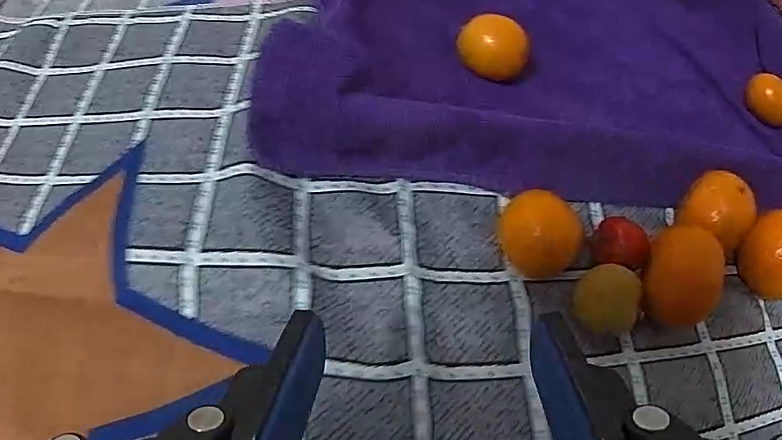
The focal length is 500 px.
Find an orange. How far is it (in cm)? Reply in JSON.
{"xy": [541, 235], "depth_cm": 17.7}
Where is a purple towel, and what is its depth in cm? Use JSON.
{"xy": [626, 104], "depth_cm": 25.7}
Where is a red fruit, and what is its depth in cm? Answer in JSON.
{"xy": [622, 242], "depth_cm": 18.4}
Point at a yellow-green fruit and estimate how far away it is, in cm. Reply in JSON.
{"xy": [604, 301], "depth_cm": 16.9}
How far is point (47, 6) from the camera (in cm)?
24.1
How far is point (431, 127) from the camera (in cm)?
18.4
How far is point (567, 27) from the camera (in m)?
0.29
